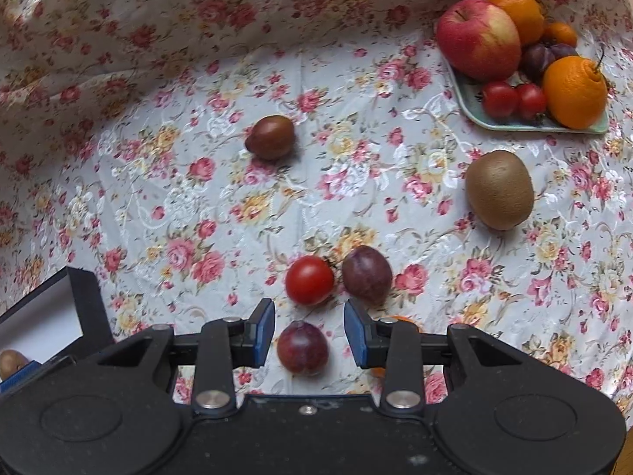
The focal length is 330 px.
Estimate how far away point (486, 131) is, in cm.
23.7
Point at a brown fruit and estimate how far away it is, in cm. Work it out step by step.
Location: (271, 137)
Edges: (244, 144), (295, 135)
Size in pixels = √((295 - 244)² + (144 - 135)²) = 52 px
Physical size ≈ 4.0 cm
Distance = focal length · physical size / size in pixels = 330 · 4.0 / 52 = 25.4 cm
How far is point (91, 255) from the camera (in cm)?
26.5
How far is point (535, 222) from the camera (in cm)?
21.2
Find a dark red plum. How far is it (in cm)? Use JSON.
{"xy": [303, 348], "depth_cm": 19.2}
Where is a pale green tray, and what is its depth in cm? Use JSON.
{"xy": [536, 126], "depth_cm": 22.0}
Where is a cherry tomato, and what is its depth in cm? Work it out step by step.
Location: (310, 280)
Edges: (305, 255), (314, 306)
Size in pixels = √((314 - 305)² + (306 - 255)²) = 52 px
Physical size ≈ 3.4 cm
Distance = focal length · physical size / size in pixels = 330 · 3.4 / 52 = 21.6 cm
